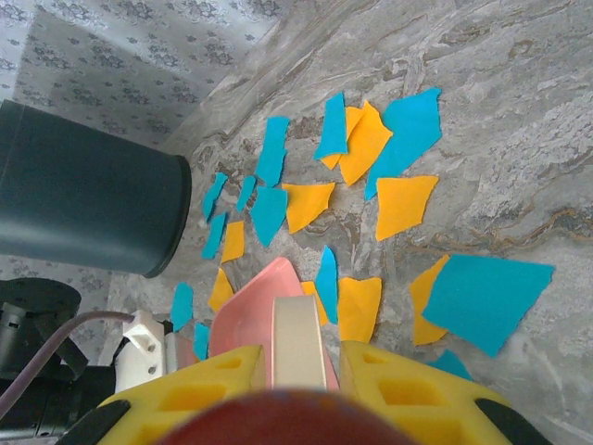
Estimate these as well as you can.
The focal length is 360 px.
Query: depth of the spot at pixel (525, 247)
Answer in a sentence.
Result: The spot at pixel (525, 247) has a depth from the camera of 21.3 cm.
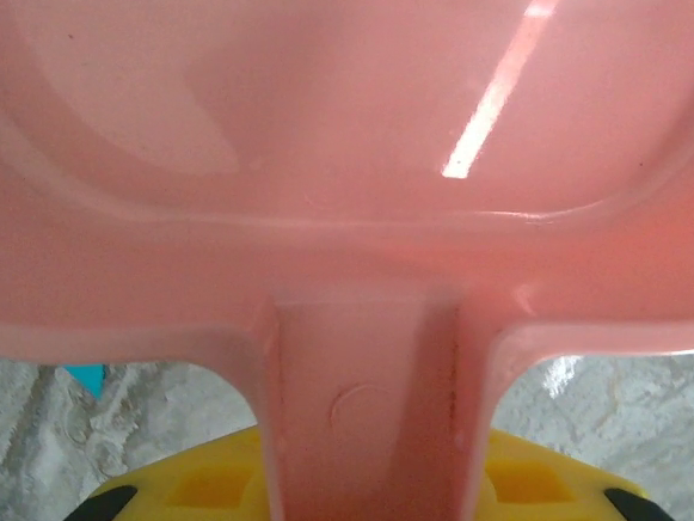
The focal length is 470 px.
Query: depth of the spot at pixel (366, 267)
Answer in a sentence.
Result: The spot at pixel (366, 267) has a depth from the camera of 6.1 cm.
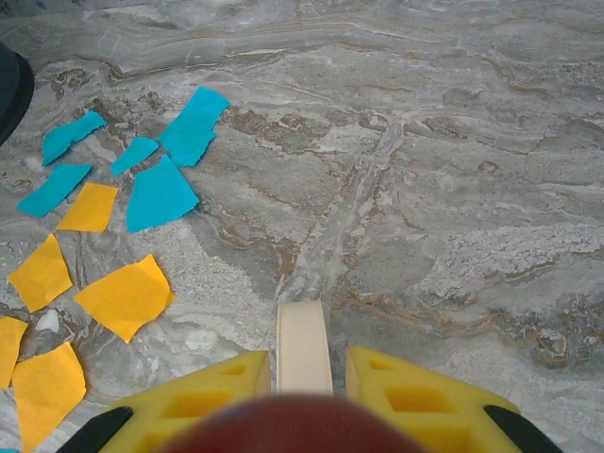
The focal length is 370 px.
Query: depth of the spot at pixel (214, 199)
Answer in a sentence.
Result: The spot at pixel (214, 199) has a depth from the camera of 32.3 cm.
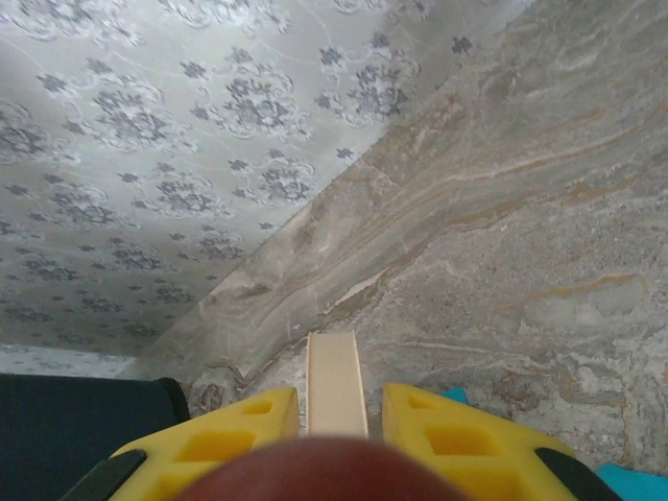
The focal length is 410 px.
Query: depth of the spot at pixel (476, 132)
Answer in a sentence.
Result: The spot at pixel (476, 132) has a depth from the camera of 25.7 cm.
